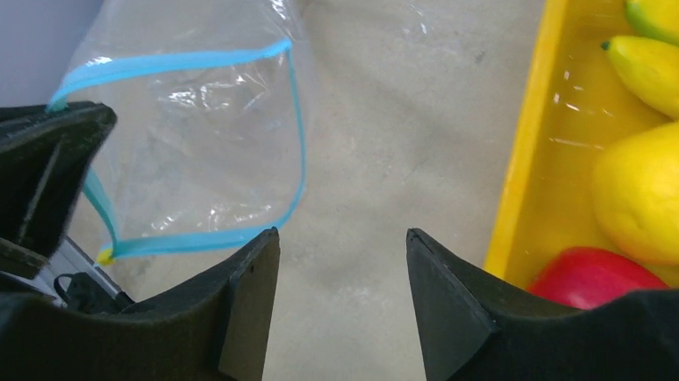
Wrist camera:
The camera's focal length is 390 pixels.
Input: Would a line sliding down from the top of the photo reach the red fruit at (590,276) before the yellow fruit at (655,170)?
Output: no
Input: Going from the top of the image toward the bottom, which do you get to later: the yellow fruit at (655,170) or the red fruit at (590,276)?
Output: the red fruit
